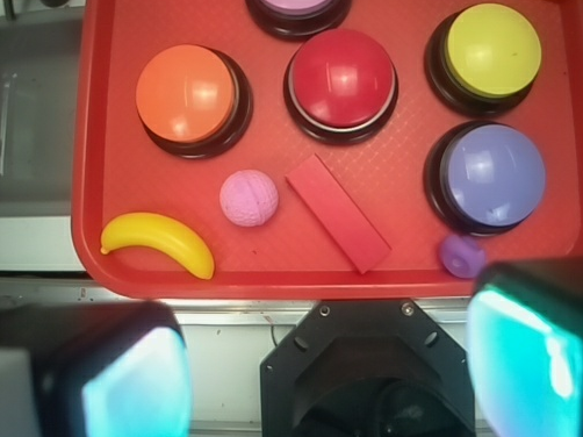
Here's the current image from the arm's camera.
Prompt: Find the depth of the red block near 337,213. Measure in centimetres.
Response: 28.1 centimetres.

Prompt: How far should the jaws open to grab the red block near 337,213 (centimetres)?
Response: 2.9 centimetres.

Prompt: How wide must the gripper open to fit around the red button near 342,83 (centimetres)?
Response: 8.0 centimetres.

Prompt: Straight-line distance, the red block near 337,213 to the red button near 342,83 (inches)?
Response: 3.6 inches.

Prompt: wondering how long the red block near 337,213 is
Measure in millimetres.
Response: 93 millimetres.

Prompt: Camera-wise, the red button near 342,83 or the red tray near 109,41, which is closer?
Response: The red button.

